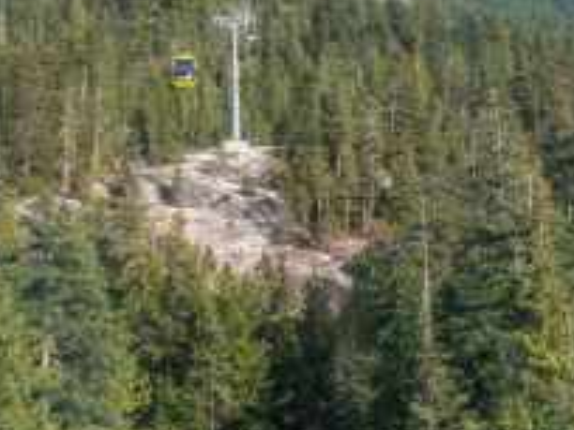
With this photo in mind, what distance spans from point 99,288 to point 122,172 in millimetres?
39225

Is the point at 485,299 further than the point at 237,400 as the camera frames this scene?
No

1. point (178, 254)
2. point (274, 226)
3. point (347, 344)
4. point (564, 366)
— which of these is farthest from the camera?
point (274, 226)

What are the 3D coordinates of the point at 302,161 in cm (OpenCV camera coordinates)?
(125, -433, 7617)

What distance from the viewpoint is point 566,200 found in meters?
61.8

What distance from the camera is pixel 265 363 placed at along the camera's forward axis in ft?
151

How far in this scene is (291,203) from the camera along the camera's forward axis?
75455mm

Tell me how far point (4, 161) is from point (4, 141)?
4.51 meters

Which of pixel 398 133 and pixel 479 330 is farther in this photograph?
pixel 398 133

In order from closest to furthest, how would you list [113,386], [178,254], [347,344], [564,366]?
[564,366] < [113,386] < [347,344] < [178,254]

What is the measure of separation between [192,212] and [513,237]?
143 feet

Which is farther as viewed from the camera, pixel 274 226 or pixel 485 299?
pixel 274 226

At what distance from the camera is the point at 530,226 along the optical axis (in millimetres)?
31955

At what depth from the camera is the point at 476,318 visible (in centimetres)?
3162

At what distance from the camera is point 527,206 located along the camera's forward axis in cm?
3334

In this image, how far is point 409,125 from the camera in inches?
3107

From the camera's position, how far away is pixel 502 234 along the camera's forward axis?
105 ft

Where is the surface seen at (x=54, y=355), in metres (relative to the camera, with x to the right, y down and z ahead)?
(-8.07, 4.84, 33.91)

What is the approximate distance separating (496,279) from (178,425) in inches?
734

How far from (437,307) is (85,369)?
12.8 m

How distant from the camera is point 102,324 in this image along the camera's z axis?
3451cm

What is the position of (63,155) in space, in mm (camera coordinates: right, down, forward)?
(-17292, -4641, 74018)

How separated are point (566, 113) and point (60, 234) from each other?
2158 inches
